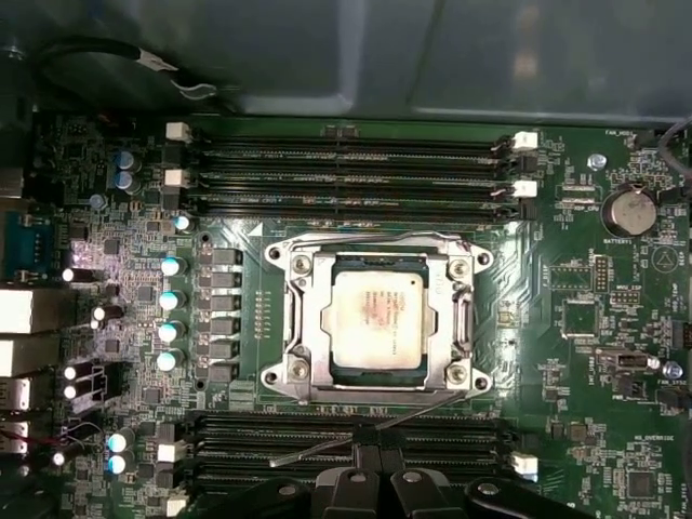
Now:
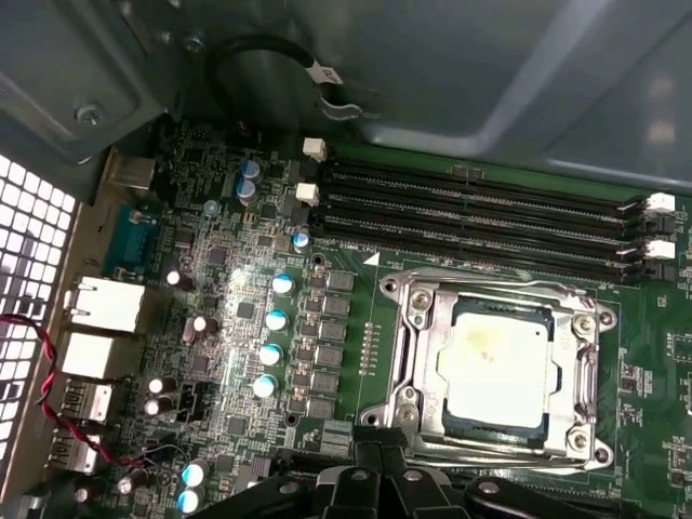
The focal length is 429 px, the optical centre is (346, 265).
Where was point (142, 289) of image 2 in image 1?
[29, 293]
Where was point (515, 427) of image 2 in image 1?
[397, 369]
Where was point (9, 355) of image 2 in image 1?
out of view
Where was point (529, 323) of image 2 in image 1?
[404, 274]
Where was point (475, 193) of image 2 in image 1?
[349, 152]
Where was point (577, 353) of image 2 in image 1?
[453, 295]
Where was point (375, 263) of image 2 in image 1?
[259, 233]
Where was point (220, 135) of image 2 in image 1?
[94, 127]
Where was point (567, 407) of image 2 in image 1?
[445, 346]
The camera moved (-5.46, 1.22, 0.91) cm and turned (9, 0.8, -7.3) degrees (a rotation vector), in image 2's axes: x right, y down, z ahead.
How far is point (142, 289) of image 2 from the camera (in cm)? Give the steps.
Match in image 1: (29, 293)
Lens distortion: small
Corrected for the turn = (29, 293) rotated by (-9, -0.8, 7.3) degrees = (9, 320)
Shift in x = 9 − 142 = -133 px
Pixels from centre = 9 − 346 = -337 px
Depth = (focal length × move right − pixels from centre × move ahead) ÷ shift = (429 × (-5.46) − (-337) × 0.91) ÷ (-133) = (-2342.34 − (-306.67)) ÷ (-133) = -2035.67 ÷ (-133) = 15.3 cm
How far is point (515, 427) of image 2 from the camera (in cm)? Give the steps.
Match in image 1: (397, 369)
Lens distortion: small
Corrected for the turn = (397, 369) rotated by (-9, -0.8, 7.3) degrees = (375, 449)
Shift in x = 375 − 515 = -140 px
Pixels from centre = 375 − 346 = 29 px
Depth = (focal length × move right − pixels from centre × move ahead) ÷ shift = (429 × (-5.46) − 29 × 0.91) ÷ (-140) = (-2342.34 − 26.39) ÷ (-140) = -2368.73 ÷ (-140) = 16.9 cm
